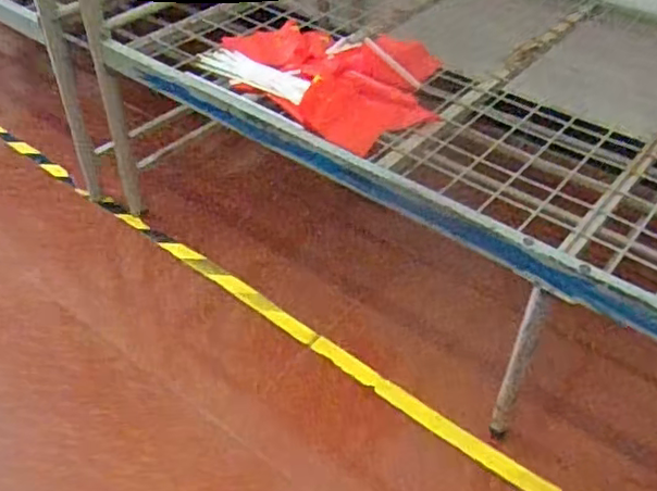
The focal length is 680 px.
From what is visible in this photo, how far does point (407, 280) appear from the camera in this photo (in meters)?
1.577

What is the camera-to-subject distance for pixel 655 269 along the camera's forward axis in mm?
946

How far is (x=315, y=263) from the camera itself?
1657 millimetres

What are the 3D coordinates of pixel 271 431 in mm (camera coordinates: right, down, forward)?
(-111, 363, 1321)

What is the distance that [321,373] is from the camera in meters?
1.325

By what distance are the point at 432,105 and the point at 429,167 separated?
17.0cm

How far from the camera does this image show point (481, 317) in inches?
59.36

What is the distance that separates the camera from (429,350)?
5.176ft

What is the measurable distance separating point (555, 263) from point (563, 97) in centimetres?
94.7

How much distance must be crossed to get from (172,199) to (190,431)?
2.170ft

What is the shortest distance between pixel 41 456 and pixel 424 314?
0.847m

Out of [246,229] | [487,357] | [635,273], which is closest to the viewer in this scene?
[635,273]

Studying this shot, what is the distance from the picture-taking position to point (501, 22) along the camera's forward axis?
165.0 centimetres

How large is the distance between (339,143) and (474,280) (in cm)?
55.8

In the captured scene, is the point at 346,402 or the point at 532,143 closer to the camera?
the point at 532,143

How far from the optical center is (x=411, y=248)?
5.111ft

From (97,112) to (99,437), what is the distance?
792 mm

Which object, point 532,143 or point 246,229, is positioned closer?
point 532,143

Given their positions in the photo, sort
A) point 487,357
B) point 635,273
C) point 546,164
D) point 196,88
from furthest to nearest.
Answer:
point 487,357 > point 196,88 > point 546,164 > point 635,273

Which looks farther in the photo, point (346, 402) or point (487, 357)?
point (487, 357)

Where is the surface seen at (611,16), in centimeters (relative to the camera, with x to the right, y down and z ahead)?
(65.9, -53.2, 157.9)

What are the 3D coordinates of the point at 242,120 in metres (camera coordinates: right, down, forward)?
(-0.153, -0.222, 1.201)

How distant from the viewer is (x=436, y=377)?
5.175ft
